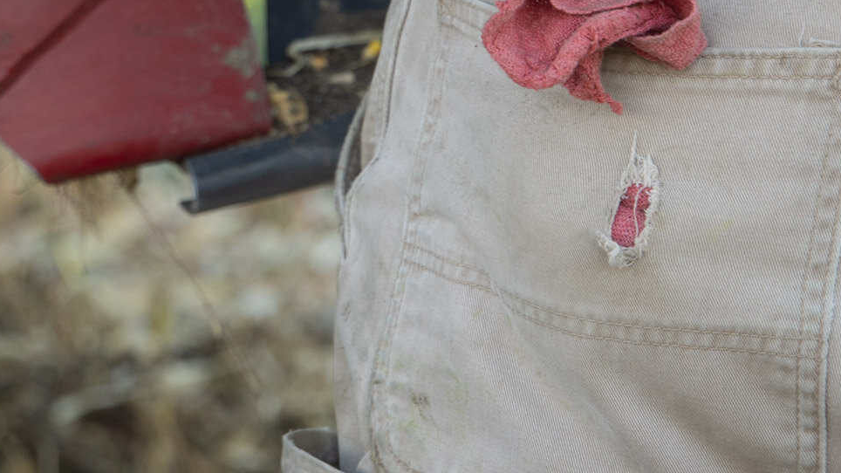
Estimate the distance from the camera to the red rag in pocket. 80.7 cm
